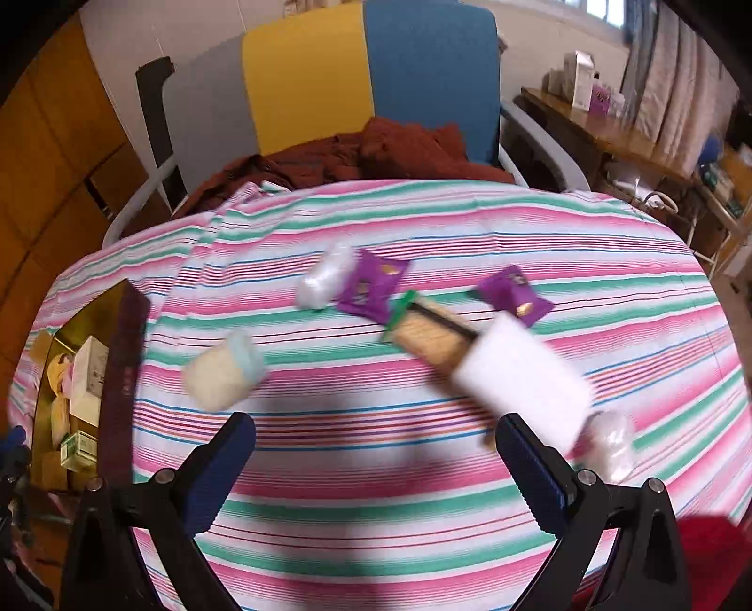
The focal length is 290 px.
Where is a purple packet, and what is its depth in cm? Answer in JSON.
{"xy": [374, 278], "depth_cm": 24.9}
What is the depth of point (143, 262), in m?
0.366
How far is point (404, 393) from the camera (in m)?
0.224
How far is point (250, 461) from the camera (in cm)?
20.2
